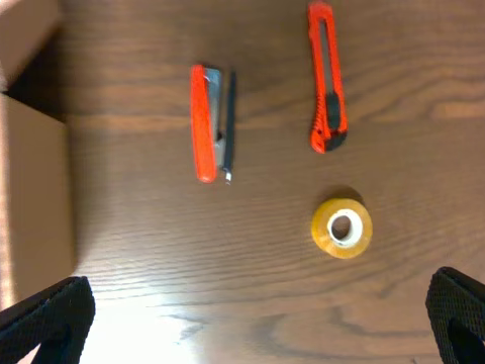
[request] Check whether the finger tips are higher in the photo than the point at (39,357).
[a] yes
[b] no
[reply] [a]
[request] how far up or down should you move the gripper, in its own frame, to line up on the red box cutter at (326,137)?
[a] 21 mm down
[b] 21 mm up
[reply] [a]
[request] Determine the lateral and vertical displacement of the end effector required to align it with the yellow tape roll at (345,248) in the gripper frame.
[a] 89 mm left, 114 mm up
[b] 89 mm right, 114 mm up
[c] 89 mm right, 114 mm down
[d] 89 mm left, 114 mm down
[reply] [c]
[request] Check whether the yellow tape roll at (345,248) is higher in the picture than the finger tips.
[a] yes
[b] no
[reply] [a]
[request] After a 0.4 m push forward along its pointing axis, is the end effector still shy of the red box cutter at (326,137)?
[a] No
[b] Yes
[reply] [a]
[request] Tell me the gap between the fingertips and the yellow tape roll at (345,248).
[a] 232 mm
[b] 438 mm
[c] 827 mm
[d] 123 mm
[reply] [a]
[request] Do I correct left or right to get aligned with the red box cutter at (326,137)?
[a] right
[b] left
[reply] [a]
